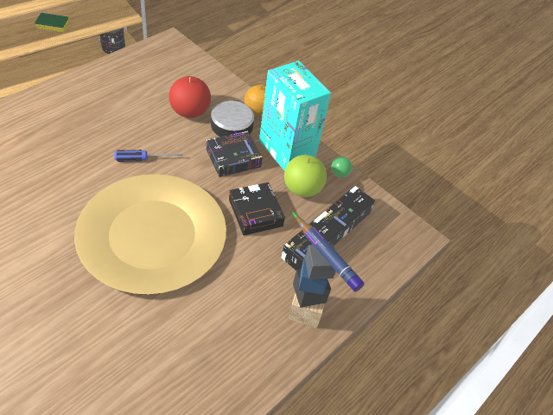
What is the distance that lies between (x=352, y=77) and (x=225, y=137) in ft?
4.95

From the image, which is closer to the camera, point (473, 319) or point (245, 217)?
point (245, 217)

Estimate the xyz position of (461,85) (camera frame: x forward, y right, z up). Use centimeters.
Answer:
(251.2, 82.4, 54.4)

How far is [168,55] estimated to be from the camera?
1.26 meters

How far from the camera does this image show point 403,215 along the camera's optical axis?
3.417 feet

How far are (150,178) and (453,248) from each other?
1250 millimetres

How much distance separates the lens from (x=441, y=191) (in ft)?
6.85

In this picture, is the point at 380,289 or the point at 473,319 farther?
the point at 473,319

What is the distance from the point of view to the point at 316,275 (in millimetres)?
777

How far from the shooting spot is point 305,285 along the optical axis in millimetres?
802

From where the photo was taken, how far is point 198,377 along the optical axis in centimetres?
80.7

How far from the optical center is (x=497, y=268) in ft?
6.22

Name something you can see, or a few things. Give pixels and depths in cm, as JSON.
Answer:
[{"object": "plate", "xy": [149, 233], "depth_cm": 94.7}, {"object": "box", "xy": [233, 154], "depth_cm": 105.1}]

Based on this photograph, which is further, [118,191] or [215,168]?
[215,168]

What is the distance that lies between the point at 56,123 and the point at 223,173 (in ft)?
1.12

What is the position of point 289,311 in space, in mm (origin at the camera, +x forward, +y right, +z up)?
(890, 20, -164)

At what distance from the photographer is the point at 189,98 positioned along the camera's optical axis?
1.08 metres

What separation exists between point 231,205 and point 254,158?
104 mm
